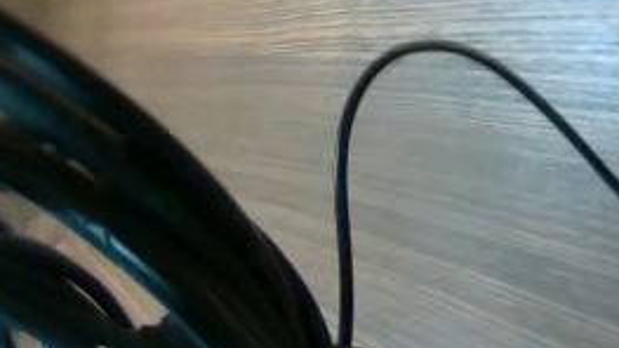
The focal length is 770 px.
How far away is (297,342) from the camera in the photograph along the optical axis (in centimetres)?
9.6

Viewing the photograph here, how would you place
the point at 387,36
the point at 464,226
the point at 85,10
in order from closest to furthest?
the point at 464,226 → the point at 387,36 → the point at 85,10

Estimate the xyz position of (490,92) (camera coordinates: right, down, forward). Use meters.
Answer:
(0.067, -0.031, 0.282)

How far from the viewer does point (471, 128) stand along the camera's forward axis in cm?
29.1

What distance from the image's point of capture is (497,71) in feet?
0.914

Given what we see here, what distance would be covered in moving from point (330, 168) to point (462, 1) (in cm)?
11.2

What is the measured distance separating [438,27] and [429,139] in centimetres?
4.6

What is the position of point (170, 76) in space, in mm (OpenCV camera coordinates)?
(-100, -71, 549)

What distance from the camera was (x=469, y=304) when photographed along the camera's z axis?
292 mm

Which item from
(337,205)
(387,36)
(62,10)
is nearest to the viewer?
(387,36)

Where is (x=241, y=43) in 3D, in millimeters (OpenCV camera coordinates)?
(-41, -80, 458)

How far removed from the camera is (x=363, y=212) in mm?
350

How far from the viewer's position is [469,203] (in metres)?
0.292

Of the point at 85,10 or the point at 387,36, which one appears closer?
the point at 387,36

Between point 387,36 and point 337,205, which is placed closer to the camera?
point 387,36

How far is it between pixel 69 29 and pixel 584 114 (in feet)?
2.177

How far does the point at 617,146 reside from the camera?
0.776ft

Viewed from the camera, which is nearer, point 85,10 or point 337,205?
point 337,205

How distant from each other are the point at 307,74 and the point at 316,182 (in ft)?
0.184

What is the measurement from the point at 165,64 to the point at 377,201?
0.272 meters

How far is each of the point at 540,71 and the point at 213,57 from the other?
27.2 cm

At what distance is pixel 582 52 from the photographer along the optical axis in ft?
0.813

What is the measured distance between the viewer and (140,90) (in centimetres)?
60.6
